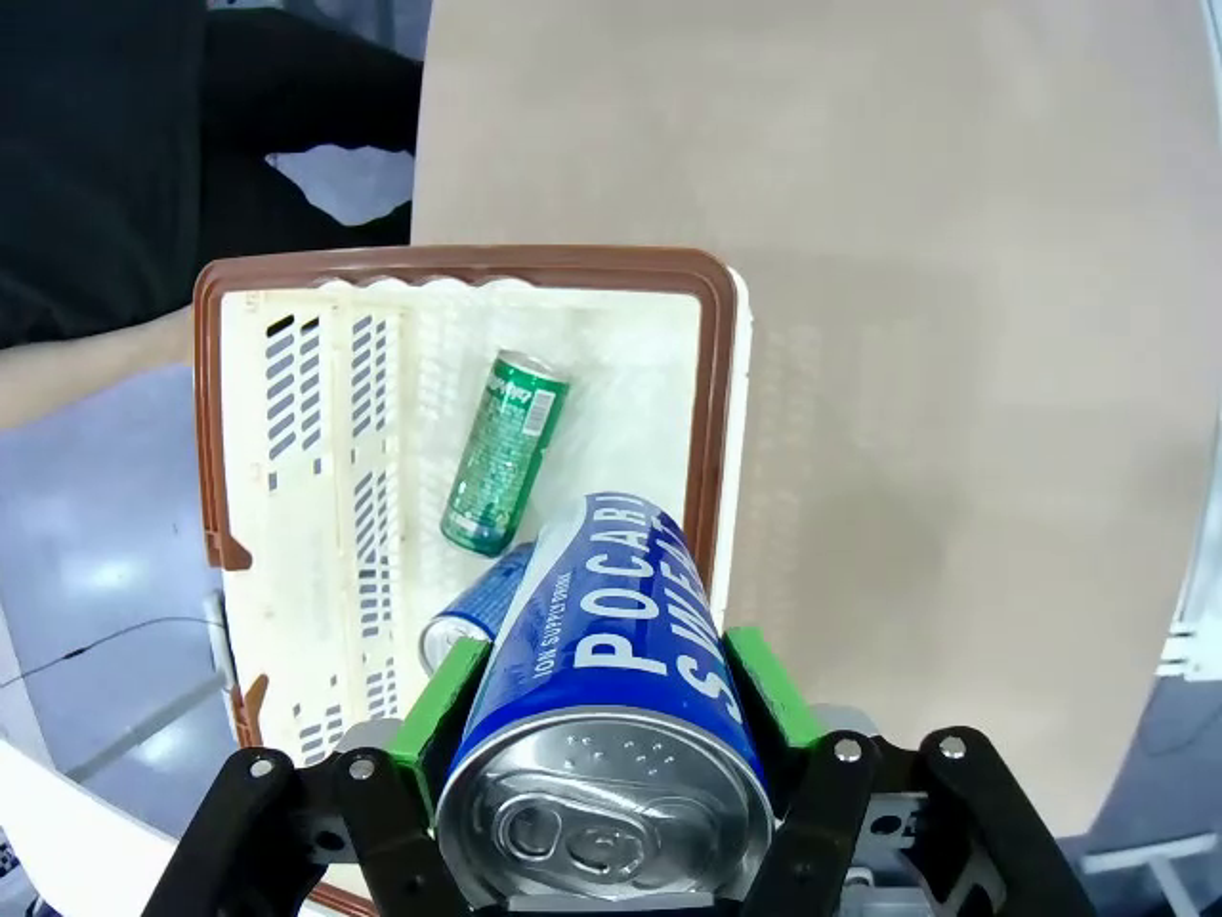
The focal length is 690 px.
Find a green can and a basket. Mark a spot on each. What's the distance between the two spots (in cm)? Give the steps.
Green can: pixel (524, 392), depth ≈ 41.9 cm
Basket: pixel (340, 362), depth ≈ 40.7 cm
Gap in the image plane ≈ 11.7 cm
Depth gap = 41.9 - 40.7 = 1.2 cm
Distance = sqrt(gap in the image plane^2 + depth gap^2) = sqrt(11.7^2 + 1.2^2) = 11.8 cm
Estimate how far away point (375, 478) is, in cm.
46.4
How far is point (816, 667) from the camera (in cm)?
46.0
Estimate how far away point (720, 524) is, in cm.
25.7
